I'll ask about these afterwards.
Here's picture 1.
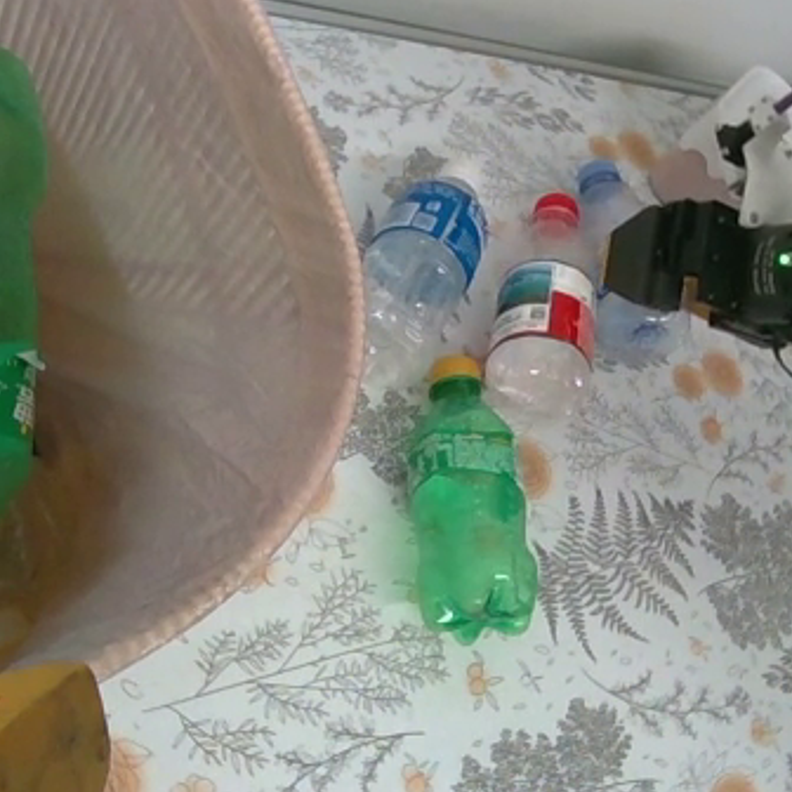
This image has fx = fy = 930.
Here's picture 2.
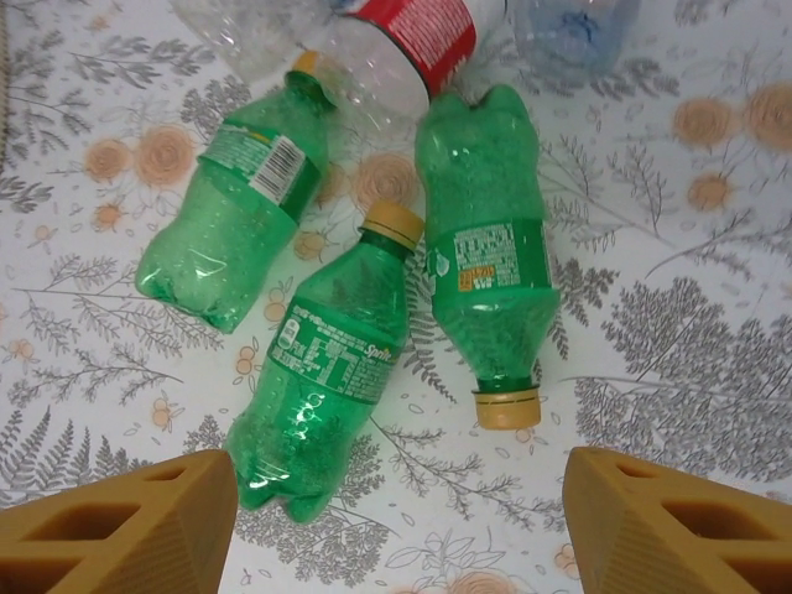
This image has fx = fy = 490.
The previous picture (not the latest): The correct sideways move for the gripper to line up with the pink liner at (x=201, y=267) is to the left.
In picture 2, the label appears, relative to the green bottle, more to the left.
